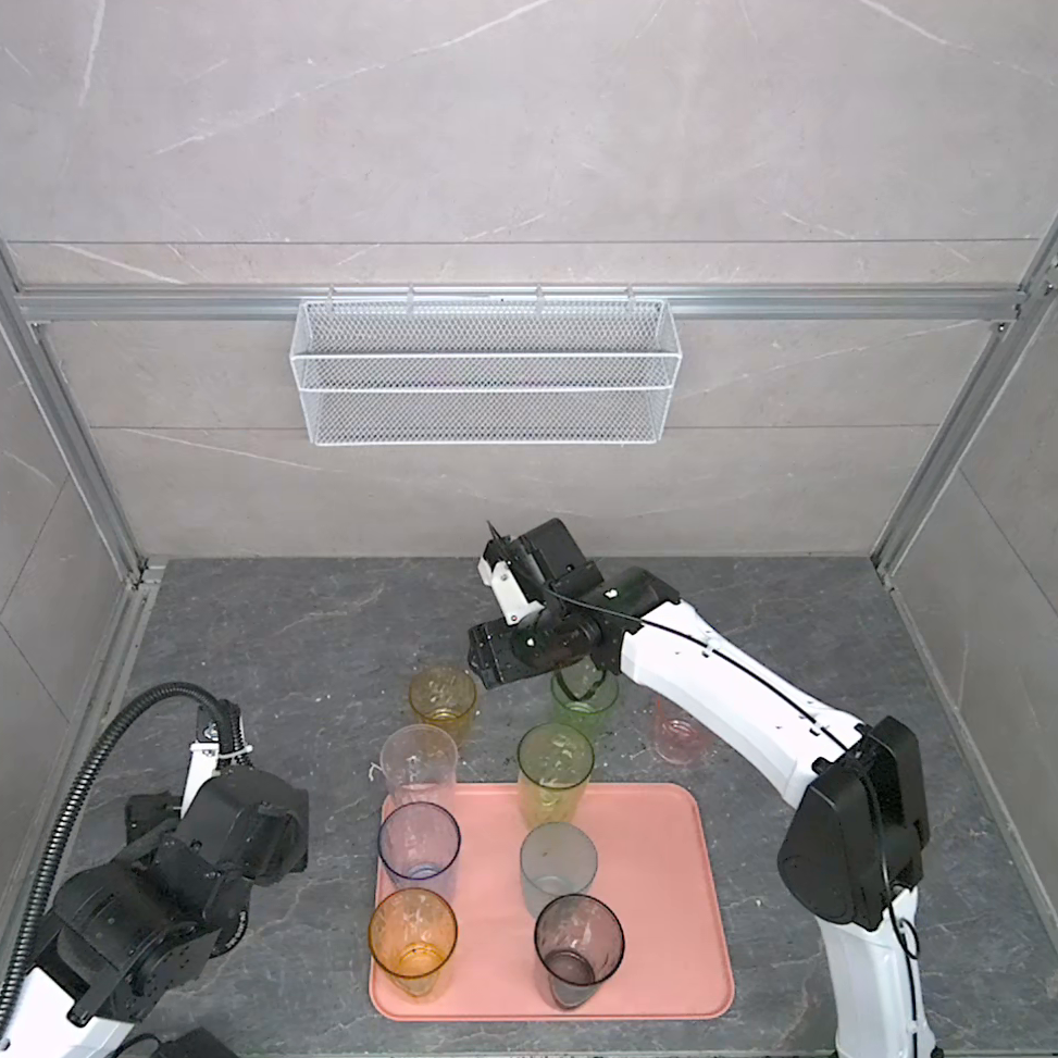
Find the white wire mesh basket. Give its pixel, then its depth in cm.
(370, 384), 90.4 cm
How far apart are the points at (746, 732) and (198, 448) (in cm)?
85.4
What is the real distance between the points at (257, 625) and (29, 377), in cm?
42.4
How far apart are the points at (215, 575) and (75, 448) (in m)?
0.262
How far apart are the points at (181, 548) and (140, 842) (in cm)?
72.5
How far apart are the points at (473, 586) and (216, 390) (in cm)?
45.2
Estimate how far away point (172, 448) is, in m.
1.112
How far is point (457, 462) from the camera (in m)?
1.131
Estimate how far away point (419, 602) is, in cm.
118.8
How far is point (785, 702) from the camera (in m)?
0.560
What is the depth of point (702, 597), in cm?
119.4
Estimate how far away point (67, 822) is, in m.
0.451
